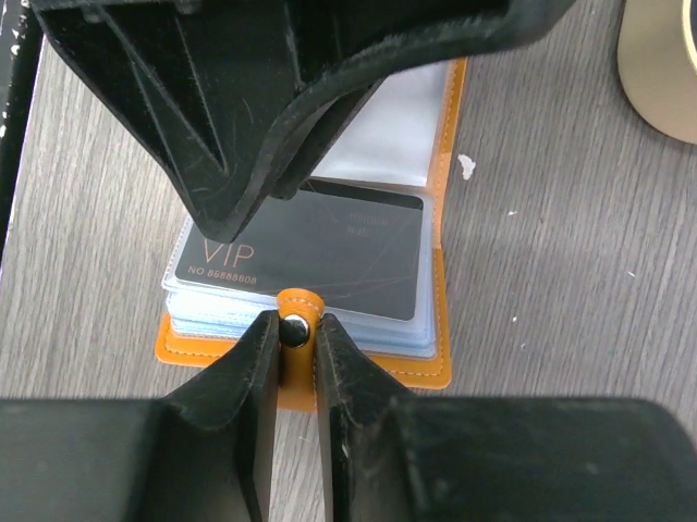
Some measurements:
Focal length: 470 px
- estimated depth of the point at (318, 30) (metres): 0.074
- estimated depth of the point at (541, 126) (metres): 0.202
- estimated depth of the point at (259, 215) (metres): 0.169
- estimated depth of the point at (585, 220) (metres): 0.204
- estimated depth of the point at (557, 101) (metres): 0.202
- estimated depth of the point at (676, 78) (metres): 0.167
